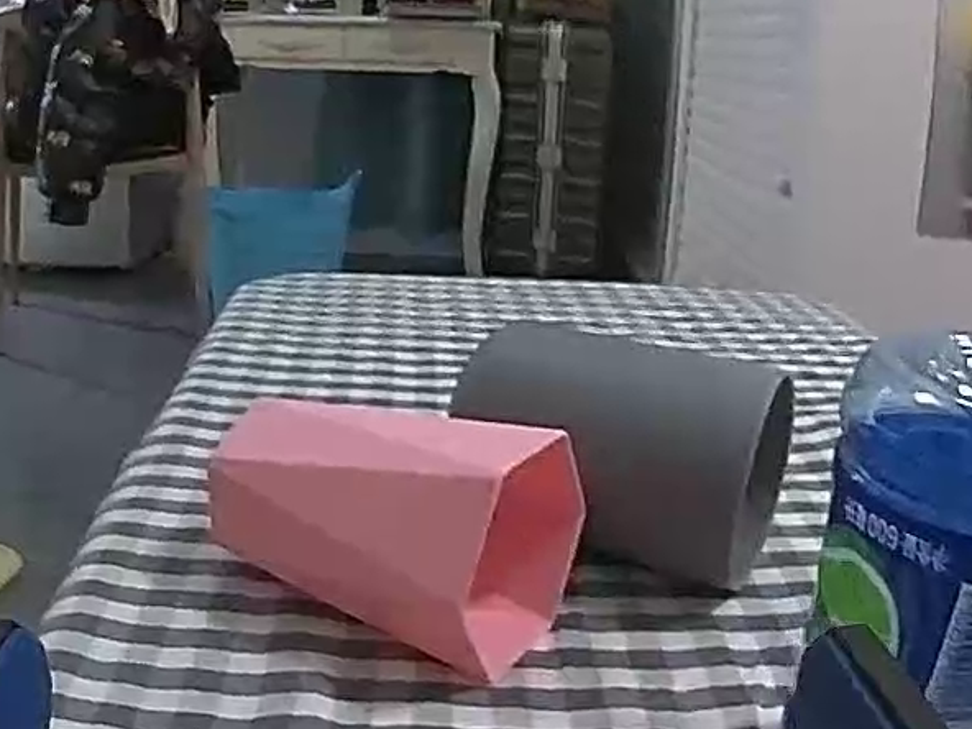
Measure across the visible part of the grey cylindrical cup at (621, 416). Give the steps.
True size: about 6.6 cm
Opposite edges: (594, 548), (638, 340)
Size in pixels = sqrt((638 - 594)^2 + (548 - 340)^2) = 213 px
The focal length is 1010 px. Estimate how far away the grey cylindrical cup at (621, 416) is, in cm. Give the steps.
Distance from the camera = focal length * true size / size in pixels = 1010 * 6.6 / 213 = 31.3 cm
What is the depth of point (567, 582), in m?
0.312
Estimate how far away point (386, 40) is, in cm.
239.3
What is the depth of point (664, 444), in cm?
28.8
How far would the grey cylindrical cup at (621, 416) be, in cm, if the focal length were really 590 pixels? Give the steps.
Distance from the camera = focal length * true size / size in pixels = 590 * 6.6 / 213 = 18.3 cm
